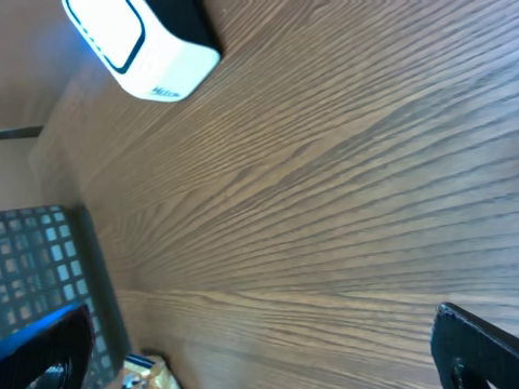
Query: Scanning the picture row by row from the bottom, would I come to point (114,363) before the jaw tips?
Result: Yes.
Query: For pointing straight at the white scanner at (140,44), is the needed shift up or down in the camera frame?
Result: Up.
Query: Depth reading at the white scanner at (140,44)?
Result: Approx. 28.5 cm.
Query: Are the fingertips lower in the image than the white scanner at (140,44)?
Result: Yes.
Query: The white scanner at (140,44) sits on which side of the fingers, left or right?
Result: Left.
